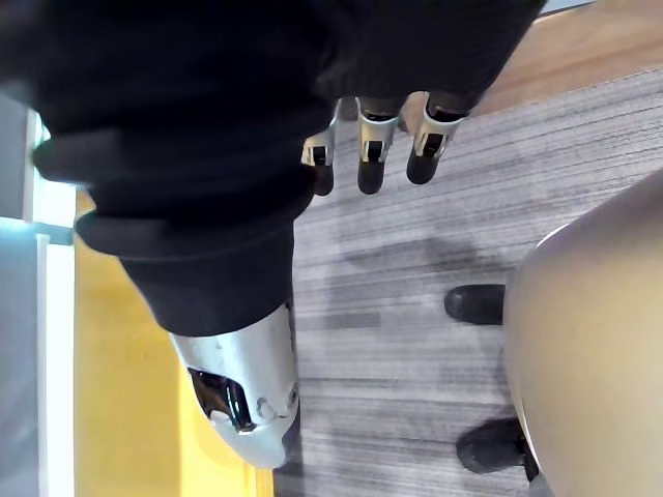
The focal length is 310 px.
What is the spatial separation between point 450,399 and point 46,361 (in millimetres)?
959

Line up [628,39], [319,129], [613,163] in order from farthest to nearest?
[613,163] > [628,39] > [319,129]

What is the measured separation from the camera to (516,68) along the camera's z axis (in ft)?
1.565

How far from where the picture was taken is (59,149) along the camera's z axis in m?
0.047

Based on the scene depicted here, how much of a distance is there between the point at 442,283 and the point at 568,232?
19.69 inches

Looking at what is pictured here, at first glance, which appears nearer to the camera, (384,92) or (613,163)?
(384,92)

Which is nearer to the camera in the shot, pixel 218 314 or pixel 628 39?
pixel 218 314

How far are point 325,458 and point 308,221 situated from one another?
19.58 inches

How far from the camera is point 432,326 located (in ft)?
1.927

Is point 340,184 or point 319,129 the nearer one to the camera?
point 319,129

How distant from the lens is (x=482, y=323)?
0.553 m

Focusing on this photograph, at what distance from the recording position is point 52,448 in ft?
2.498

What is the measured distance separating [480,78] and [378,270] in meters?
0.578

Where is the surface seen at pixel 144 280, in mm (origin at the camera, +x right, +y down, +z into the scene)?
(-36, 5, 64)

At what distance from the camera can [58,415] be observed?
787 millimetres

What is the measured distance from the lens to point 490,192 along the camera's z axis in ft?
1.890

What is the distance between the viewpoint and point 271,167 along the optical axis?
57mm

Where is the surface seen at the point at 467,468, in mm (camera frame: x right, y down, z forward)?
(243, 356, 531)

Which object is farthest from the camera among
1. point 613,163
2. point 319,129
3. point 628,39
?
point 613,163

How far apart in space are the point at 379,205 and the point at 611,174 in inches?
14.96

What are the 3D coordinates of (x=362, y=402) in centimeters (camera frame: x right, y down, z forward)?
(7.6, 28.5, 62.3)

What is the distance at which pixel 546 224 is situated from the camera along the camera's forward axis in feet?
1.766

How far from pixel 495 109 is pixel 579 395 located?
599 mm
